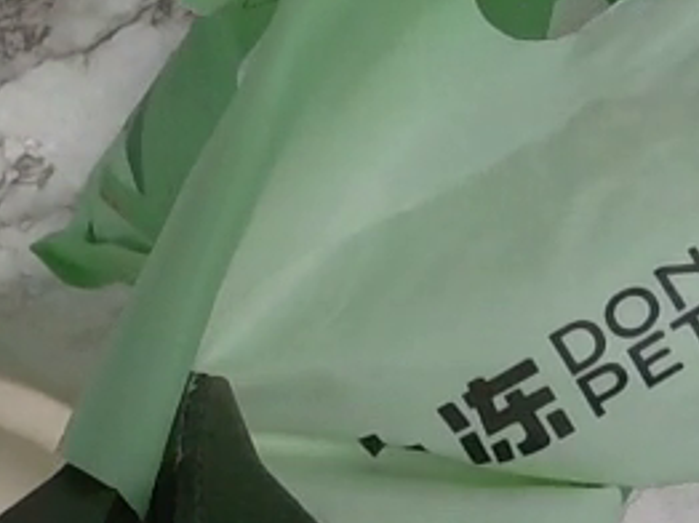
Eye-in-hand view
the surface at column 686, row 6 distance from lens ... 0.161m
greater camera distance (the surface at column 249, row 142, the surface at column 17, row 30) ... the surface at column 17, row 30
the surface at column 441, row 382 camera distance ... 0.151m
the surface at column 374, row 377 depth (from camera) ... 0.151m
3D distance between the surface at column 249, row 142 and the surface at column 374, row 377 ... 0.038m
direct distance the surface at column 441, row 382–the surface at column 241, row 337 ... 0.029m
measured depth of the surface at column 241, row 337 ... 0.150m
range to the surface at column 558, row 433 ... 0.156m
